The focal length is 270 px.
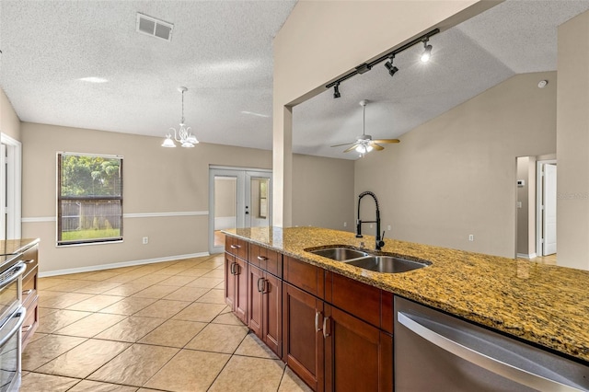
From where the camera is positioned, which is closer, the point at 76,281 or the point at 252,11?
the point at 252,11

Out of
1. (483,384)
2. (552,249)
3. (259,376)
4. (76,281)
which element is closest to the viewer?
(483,384)

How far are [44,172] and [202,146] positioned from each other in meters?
2.51

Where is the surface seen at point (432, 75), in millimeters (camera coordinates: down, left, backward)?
(-1926, -2207, -4293)

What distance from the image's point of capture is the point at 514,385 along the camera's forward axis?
0.79 m

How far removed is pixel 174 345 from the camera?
2328 millimetres

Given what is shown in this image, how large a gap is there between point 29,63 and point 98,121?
140 centimetres

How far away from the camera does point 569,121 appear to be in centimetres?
276

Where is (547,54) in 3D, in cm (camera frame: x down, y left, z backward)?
(-203, -362, -384)

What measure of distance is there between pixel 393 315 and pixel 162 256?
5.10 meters

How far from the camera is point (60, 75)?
3.21 metres

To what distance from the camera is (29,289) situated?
2246 millimetres

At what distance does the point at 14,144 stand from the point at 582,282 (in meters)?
6.06

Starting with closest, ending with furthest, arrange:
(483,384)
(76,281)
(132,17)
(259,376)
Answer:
(483,384)
(259,376)
(132,17)
(76,281)

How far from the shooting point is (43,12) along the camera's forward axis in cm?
242

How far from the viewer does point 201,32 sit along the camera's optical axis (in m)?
2.76

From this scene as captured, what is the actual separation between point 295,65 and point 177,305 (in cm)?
306

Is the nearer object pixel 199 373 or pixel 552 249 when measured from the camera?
pixel 199 373

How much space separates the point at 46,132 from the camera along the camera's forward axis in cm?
423

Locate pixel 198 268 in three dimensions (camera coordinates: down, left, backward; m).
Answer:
(1.29, 1.71, -4.77)

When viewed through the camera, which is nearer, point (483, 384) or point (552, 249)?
point (483, 384)

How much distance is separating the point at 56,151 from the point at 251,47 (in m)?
3.68

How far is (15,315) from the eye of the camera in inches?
67.1
